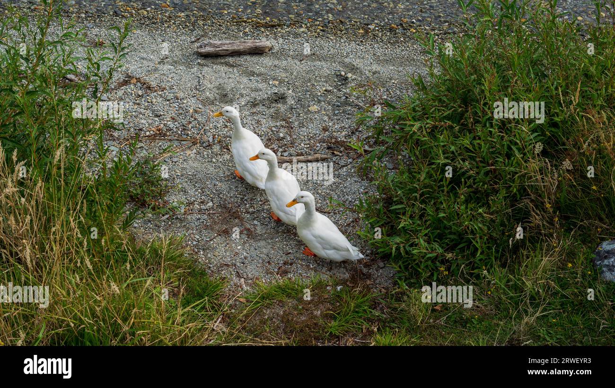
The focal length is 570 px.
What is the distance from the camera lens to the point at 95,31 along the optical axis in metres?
8.15

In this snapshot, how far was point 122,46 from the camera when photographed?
767 cm

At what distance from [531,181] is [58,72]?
4179 mm

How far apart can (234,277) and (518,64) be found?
3.27 metres

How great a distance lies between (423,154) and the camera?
5.49 m

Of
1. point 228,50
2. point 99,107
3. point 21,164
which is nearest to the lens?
point 21,164

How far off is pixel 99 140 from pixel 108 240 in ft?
2.70

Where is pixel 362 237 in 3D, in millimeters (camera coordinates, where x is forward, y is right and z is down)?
(5207, 499, 398)

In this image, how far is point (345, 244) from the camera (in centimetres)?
493

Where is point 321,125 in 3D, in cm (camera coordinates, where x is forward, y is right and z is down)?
(660, 16, -80)

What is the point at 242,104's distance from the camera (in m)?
6.89

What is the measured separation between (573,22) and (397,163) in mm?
2194

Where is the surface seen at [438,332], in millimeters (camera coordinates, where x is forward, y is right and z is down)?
(4430, 1020, 1081)

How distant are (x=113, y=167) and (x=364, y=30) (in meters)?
4.82

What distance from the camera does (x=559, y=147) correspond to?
5.15 metres

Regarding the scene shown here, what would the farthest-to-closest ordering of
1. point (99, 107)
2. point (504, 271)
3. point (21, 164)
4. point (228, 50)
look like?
point (228, 50)
point (99, 107)
point (504, 271)
point (21, 164)

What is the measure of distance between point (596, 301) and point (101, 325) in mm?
3653

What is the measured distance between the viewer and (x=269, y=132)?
6.54 meters

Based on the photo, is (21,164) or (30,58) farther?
(30,58)

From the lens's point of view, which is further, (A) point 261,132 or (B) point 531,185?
(A) point 261,132

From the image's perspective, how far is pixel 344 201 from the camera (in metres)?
5.74

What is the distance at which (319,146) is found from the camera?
635 cm

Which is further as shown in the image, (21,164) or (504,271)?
(504,271)
